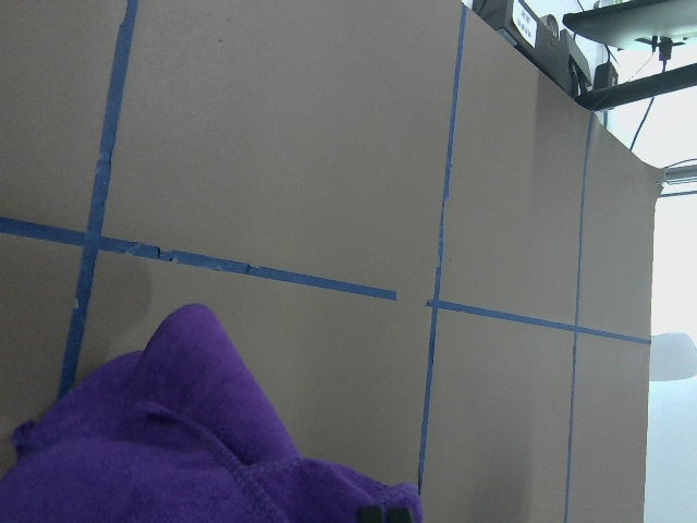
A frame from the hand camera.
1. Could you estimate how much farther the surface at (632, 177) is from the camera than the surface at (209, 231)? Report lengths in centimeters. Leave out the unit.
67.6
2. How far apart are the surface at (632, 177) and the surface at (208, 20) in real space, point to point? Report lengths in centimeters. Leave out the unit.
99.2
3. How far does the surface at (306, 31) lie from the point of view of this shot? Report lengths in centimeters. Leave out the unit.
49.0
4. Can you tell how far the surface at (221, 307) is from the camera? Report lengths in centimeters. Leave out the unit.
42.3
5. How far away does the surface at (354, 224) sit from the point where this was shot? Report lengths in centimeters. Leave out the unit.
52.9
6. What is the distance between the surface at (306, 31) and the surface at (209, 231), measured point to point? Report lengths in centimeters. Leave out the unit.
22.4
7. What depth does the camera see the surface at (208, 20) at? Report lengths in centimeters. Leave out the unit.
41.9
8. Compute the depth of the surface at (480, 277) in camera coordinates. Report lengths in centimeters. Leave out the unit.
68.8
